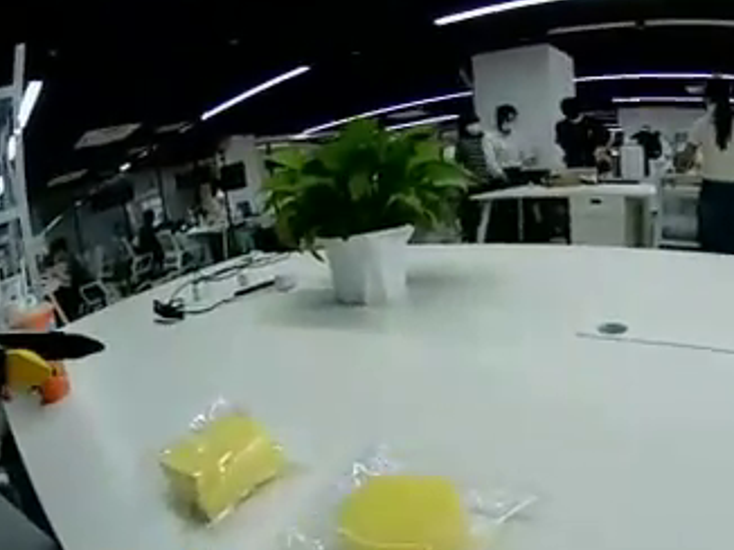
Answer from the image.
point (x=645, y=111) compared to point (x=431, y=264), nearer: point (x=431, y=264)
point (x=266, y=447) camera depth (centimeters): 37.0
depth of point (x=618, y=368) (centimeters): 43.7
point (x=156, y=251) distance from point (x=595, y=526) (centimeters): 639.4
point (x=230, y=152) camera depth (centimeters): 656.8
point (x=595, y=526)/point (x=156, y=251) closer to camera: point (x=595, y=526)
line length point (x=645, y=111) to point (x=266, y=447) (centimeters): 641.2
